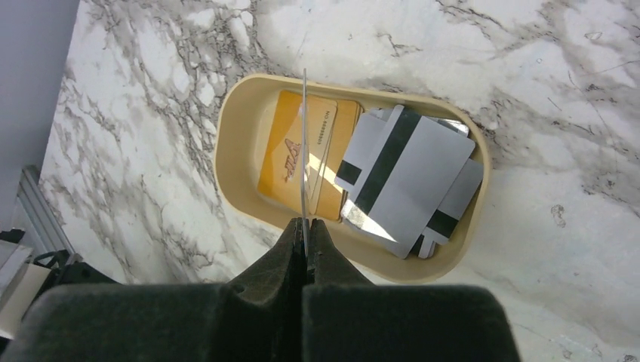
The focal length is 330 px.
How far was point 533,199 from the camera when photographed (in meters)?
0.18

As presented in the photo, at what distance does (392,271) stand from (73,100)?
0.51m

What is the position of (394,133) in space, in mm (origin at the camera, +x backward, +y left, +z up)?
(-208, -46, 32)

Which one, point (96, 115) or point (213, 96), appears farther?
point (96, 115)

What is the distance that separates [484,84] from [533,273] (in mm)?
112

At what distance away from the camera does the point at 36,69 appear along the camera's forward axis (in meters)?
0.50

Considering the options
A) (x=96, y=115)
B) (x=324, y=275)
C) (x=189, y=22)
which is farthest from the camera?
(x=96, y=115)

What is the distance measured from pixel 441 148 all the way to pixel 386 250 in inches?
2.96

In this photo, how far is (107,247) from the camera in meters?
0.45

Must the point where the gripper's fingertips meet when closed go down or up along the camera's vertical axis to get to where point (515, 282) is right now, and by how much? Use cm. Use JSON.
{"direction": "down", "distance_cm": 3.9}

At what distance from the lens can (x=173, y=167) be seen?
1.158ft

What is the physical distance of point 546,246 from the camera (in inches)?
7.09

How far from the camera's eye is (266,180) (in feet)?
0.88

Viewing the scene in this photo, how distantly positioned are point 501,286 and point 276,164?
177 millimetres

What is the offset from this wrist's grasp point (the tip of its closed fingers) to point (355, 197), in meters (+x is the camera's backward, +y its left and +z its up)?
(-0.077, -0.028, 0.009)

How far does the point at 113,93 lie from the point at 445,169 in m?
0.41

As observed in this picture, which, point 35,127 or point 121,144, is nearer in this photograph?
point 121,144

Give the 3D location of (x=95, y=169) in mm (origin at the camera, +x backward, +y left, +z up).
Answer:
(-448, 313, 19)

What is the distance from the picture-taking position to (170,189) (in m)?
0.36

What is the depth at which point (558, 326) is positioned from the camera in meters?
0.18

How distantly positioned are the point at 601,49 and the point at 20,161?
0.80m

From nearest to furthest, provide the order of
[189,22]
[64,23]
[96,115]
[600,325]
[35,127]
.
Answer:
1. [600,325]
2. [189,22]
3. [96,115]
4. [64,23]
5. [35,127]

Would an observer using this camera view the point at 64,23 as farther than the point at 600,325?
Yes

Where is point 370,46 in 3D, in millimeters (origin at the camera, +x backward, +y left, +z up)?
(-226, -34, 95)

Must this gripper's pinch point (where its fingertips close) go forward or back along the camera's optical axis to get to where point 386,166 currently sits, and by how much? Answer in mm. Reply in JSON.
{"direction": "forward", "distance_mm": 63}

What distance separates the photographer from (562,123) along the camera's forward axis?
0.565 ft

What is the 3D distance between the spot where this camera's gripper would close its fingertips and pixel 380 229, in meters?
0.08
